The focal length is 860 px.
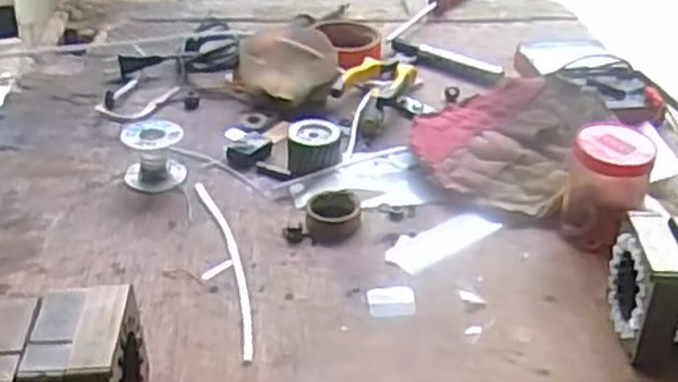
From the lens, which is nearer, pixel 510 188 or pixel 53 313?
pixel 53 313

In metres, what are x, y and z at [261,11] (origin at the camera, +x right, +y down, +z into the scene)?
(-0.096, -0.221, 1.058)

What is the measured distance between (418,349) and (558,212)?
0.630ft

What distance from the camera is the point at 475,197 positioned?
27.95 inches

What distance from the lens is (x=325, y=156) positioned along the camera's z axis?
729 mm

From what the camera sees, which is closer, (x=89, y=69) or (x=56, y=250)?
(x=56, y=250)

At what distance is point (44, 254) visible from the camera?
63.8 cm

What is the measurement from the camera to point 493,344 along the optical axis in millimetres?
566

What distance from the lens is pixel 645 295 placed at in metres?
0.524

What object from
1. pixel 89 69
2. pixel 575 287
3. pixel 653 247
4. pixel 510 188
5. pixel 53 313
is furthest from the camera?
pixel 89 69

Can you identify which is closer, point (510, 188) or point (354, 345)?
point (354, 345)

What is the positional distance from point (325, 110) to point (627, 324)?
1.270ft

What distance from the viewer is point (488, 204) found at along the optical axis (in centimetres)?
70.3

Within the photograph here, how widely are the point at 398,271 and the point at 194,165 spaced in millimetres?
218

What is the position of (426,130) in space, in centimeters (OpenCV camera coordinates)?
(7.8, -5.5, 76.9)

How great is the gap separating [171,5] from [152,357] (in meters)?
0.610

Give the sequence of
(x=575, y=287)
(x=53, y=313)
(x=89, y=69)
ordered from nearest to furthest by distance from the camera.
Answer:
(x=53, y=313), (x=575, y=287), (x=89, y=69)

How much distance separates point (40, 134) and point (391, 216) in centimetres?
33.2

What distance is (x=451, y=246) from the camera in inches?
25.65

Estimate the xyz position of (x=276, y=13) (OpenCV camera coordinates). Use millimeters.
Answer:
(-77, -219, 1062)

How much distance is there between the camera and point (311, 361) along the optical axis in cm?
55.0

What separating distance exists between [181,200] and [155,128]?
6.5 centimetres

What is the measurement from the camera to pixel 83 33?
1.004 m
